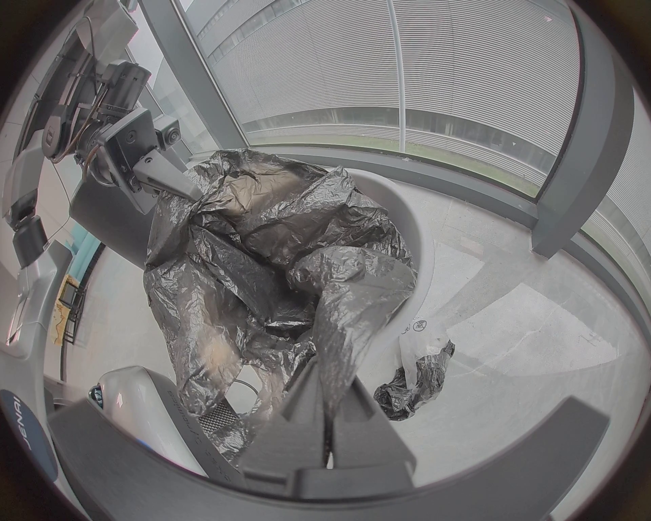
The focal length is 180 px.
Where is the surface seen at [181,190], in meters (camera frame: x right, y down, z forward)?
(-0.118, -0.059, 0.113)

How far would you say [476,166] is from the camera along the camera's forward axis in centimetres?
38.4

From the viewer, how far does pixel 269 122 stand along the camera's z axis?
716 mm

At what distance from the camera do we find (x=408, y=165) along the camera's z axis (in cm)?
48.2

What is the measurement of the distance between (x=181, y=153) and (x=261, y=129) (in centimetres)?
165.0

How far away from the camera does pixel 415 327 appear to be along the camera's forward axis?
25.9 centimetres

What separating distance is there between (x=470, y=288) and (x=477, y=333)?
0.096m

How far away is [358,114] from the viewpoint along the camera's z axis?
48.5 centimetres

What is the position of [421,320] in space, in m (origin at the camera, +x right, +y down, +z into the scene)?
(0.162, 0.097, 0.264)

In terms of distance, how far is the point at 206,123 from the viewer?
0.697 meters

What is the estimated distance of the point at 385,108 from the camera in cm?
41.8

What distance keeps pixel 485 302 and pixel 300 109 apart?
34.70 inches

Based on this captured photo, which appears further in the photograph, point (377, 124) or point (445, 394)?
point (377, 124)

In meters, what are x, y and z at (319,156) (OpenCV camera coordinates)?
(-0.021, -0.420, 0.639)

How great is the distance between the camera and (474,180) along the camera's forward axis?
1.281 feet

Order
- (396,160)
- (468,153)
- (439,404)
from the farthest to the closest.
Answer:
(396,160) → (468,153) → (439,404)

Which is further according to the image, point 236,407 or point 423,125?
point 423,125

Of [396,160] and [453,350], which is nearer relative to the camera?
[453,350]

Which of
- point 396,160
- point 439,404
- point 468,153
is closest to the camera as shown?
point 439,404

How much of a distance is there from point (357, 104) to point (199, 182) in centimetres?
59.3

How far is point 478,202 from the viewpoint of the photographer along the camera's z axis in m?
0.388

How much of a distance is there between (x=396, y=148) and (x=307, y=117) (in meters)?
0.387

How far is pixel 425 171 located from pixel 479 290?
36.8cm
